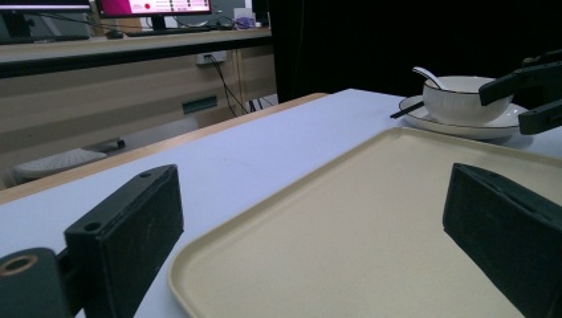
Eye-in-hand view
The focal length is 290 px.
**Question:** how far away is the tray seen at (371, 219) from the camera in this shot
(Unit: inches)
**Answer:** Approximately 10.2 inches.

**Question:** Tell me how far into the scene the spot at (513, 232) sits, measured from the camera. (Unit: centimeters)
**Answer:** Approximately 7.0 centimeters.

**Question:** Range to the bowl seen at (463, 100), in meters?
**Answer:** Approximately 0.374 meters.

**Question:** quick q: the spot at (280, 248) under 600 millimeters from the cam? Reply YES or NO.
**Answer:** YES.

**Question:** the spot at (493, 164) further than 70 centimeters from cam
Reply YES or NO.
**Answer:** NO.

